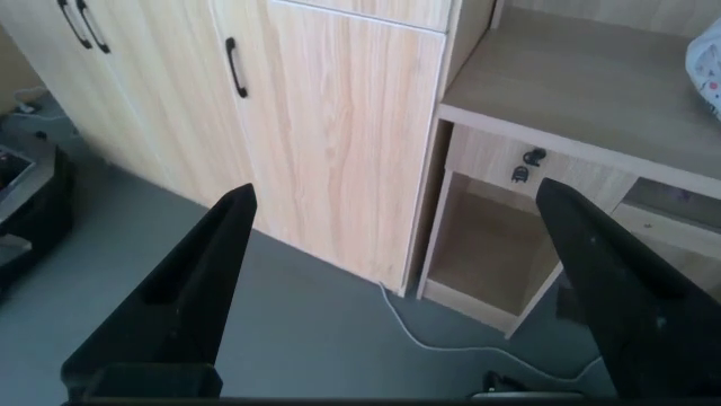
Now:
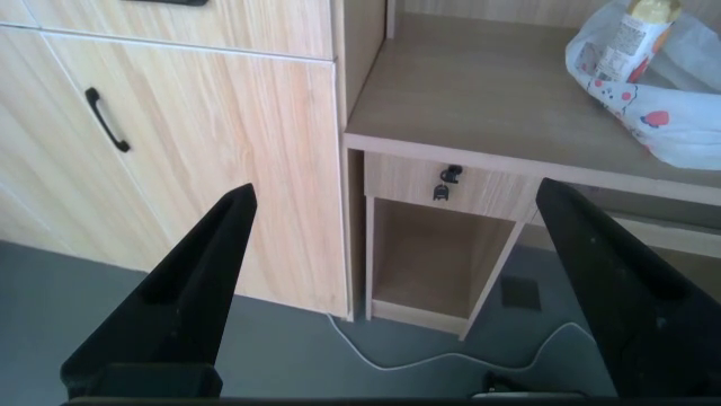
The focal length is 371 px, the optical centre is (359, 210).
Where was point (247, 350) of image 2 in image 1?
[303, 301]
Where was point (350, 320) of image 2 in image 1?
[401, 296]
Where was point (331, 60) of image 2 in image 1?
[444, 32]
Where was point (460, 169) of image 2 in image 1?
[544, 153]
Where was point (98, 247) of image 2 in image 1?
[195, 184]
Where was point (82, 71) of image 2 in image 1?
[227, 20]
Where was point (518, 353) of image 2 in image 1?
[565, 363]
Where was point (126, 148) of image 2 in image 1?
[244, 94]
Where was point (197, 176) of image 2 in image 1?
[297, 128]
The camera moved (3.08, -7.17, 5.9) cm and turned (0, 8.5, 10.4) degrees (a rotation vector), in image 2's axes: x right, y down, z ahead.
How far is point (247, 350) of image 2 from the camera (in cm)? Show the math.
Same point in image 1: (303, 301)
Lens distortion: small
Corrected for the turn = (303, 301) rotated by (0, -8.5, -10.4) degrees = (264, 318)
Disparity in y = 318 - 350 = -32 px
Pixels from centre = 318 - 210 = 108 px
Depth = (focal length * move down - pixels from centre * move ahead) / disparity = (371 * (-7.17) - 108 * 5.9) / (-32) = (-2660.07 - 637.2) / (-32) = -3297.27 / (-32) = 103.0 cm
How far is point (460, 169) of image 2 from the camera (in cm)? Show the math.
Same point in image 1: (544, 153)
Lens distortion: small
Corrected for the turn = (544, 153) rotated by (0, -8.5, -10.4) degrees = (468, 130)
Disparity in y = 130 - 169 = -39 px
Pixels from centre = 130 - 210 = -80 px
Depth = (focal length * move down - pixels from centre * move ahead) / disparity = (371 * (-7.17) - (-80) * 5.9) / (-39) = (-2660.07 - (-472)) / (-39) = -2188.07 / (-39) = 56.1 cm
